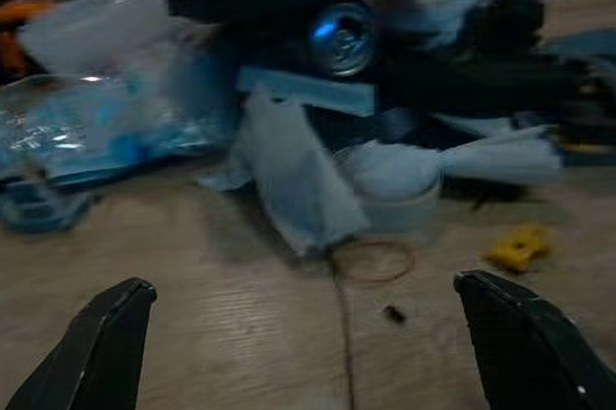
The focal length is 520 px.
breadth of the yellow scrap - 0.9 inches.
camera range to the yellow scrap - 12.8 inches.
